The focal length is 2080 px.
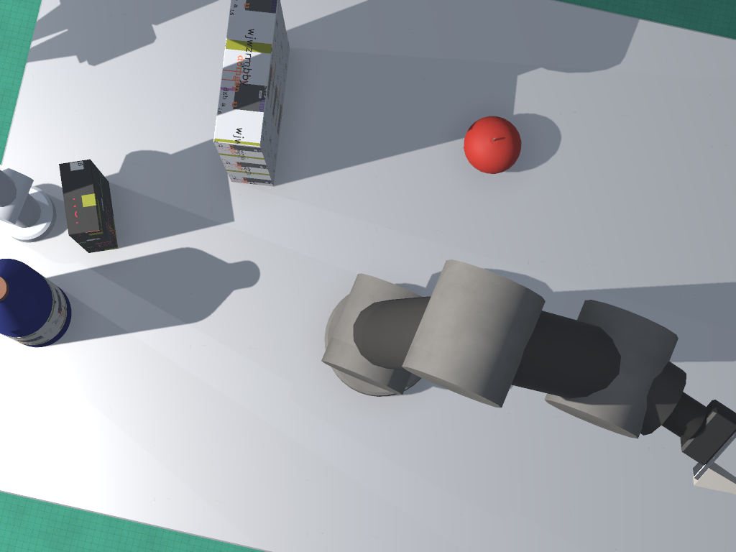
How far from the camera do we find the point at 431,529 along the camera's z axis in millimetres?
2676

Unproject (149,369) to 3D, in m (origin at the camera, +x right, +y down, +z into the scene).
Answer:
(-0.283, 0.121, 2.702)

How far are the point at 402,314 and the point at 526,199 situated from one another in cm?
48.2

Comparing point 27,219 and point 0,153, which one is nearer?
point 27,219

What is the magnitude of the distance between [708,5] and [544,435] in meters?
1.26

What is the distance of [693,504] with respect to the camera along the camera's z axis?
8.785 ft

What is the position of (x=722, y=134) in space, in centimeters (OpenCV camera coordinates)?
(46.6, -18.6, 273.3)

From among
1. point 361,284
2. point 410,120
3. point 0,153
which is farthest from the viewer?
point 0,153

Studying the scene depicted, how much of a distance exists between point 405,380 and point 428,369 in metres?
0.50

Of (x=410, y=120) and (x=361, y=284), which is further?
(x=410, y=120)

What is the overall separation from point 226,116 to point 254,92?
4.3 centimetres

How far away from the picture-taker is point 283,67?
267.0 cm

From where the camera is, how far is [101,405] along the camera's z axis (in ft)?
8.85

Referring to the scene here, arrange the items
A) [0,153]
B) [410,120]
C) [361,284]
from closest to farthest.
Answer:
[361,284] → [410,120] → [0,153]

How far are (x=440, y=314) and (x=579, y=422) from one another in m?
0.66

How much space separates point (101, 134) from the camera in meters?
2.74

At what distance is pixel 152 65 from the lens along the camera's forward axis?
274.8cm

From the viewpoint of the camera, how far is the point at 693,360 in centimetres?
269.9

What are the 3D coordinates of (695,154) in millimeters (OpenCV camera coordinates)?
(429, -159, 2730)

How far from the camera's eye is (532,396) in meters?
2.69

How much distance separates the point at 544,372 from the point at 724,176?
688 millimetres

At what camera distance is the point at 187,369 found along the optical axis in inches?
106.38

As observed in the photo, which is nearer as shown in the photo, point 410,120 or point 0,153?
point 410,120
